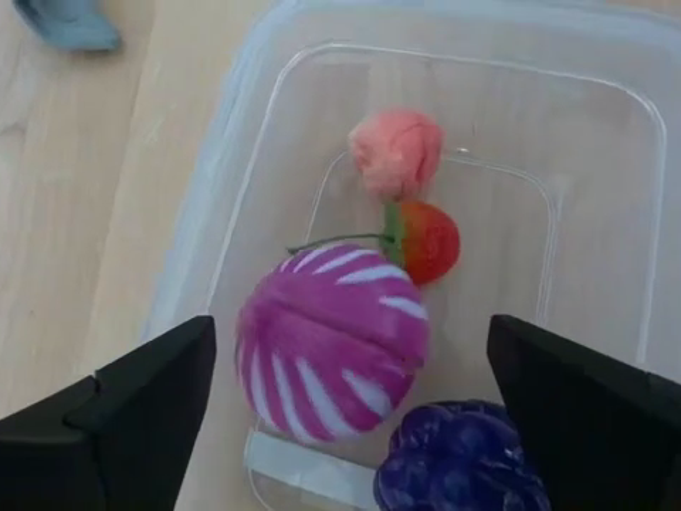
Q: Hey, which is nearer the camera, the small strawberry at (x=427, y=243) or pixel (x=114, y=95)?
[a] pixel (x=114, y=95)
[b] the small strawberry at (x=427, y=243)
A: [b]
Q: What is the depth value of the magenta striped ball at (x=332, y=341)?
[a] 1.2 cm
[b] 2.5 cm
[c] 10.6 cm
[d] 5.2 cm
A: [c]
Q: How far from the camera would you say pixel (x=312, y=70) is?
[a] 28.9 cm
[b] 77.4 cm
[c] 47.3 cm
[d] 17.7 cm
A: [d]
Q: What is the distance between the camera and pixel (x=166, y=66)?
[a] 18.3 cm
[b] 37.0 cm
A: [a]
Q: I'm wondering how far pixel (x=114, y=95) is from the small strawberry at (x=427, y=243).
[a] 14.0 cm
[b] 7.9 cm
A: [a]
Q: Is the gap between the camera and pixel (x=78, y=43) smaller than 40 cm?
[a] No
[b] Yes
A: [b]
